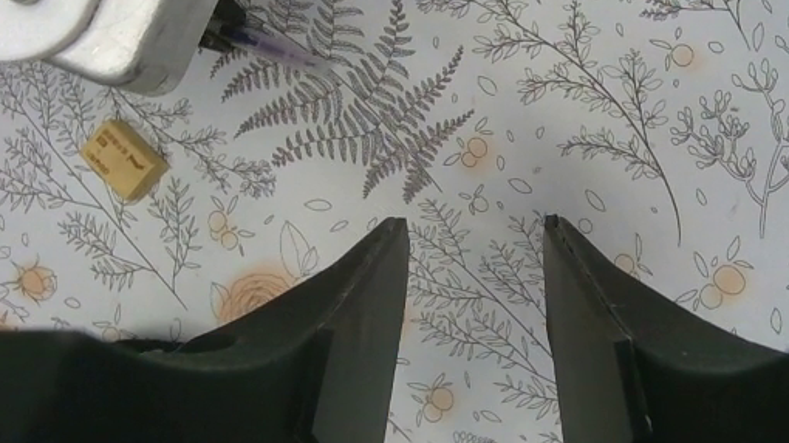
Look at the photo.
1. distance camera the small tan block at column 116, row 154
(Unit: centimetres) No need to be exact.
27 centimetres
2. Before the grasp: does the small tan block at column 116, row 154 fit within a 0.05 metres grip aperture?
Yes
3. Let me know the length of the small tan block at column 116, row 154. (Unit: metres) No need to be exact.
0.04 metres
